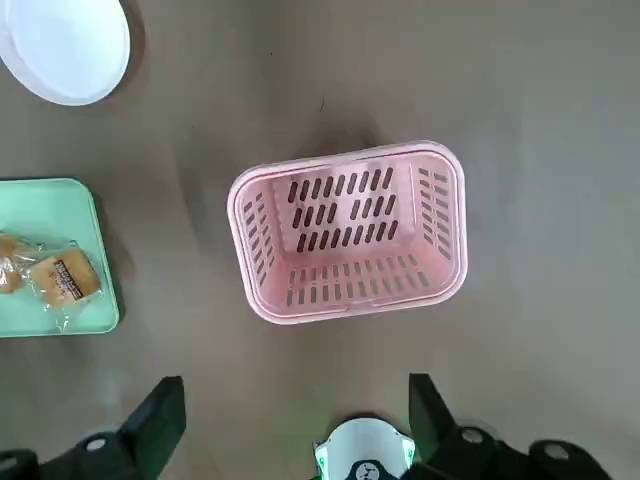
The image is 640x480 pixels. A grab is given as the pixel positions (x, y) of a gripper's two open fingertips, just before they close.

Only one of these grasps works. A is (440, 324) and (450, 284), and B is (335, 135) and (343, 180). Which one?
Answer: B

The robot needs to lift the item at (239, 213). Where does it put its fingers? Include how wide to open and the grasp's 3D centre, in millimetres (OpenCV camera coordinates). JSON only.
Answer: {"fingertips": [[337, 142], [341, 172]], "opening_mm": 35, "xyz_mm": [21, -98, 455]}

